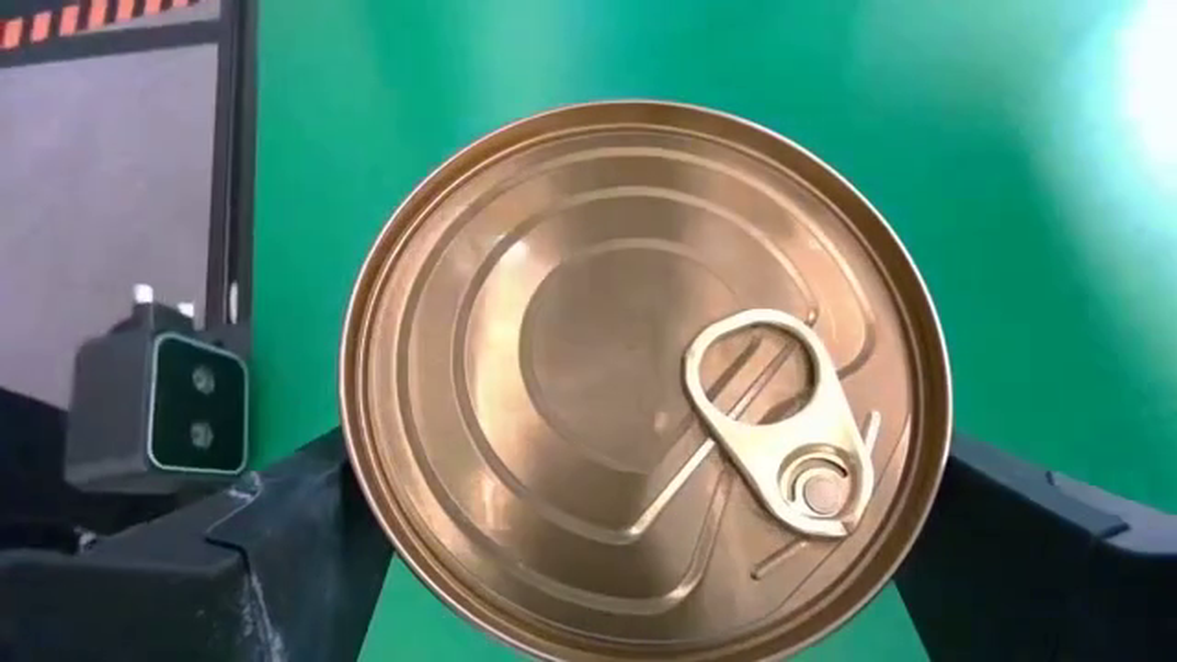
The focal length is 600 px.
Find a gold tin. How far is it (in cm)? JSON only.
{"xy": [644, 385], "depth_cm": 8.3}
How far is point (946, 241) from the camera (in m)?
0.242
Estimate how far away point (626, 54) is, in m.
0.275
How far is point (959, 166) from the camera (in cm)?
25.3
